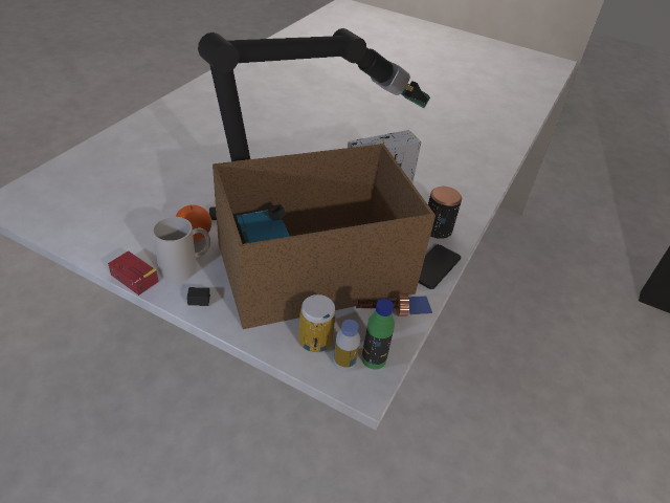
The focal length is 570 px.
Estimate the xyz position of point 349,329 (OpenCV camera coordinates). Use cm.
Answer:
(2.5, 13.9, 101.5)

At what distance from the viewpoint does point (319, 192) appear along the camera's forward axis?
1297mm

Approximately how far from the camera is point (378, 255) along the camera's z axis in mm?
1119

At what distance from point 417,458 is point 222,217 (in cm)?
108.1

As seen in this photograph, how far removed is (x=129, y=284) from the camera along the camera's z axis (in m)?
1.176

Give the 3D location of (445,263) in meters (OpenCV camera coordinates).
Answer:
(0.254, 0.028, 1.313)

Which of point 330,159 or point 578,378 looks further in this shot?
point 578,378

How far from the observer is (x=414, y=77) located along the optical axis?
2.039 metres

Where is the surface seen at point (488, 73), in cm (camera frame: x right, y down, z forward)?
(56.7, -65.6, 211.0)

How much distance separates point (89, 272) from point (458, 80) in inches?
56.54

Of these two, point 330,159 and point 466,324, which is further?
point 466,324

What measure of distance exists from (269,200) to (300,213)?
0.090 m

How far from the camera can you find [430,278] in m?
1.273

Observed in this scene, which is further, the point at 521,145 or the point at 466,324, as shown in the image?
the point at 466,324

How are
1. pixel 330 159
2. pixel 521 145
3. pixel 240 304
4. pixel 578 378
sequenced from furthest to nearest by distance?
pixel 578 378 > pixel 521 145 > pixel 330 159 > pixel 240 304

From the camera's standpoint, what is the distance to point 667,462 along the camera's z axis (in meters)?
1.855

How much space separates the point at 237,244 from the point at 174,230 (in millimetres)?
269

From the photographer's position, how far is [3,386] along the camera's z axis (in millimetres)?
1863

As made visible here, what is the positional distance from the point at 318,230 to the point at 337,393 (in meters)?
0.455

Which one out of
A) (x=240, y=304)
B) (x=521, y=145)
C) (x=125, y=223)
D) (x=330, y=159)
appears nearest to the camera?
(x=240, y=304)

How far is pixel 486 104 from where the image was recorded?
75.98 inches

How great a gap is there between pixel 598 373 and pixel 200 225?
159.8 cm

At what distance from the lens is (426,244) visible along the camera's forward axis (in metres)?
1.146
